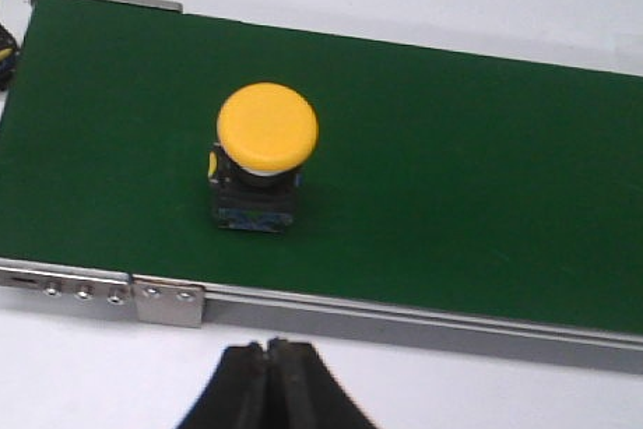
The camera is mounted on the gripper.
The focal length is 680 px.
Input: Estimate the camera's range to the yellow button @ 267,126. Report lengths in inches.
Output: About 10.6 inches from the camera.
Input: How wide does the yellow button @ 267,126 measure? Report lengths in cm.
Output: Just about 4.0 centimeters.
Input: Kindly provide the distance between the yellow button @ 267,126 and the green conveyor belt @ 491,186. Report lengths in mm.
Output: That's roughly 137 millimeters.
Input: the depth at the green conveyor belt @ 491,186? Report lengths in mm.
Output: The depth is 345 millimeters.
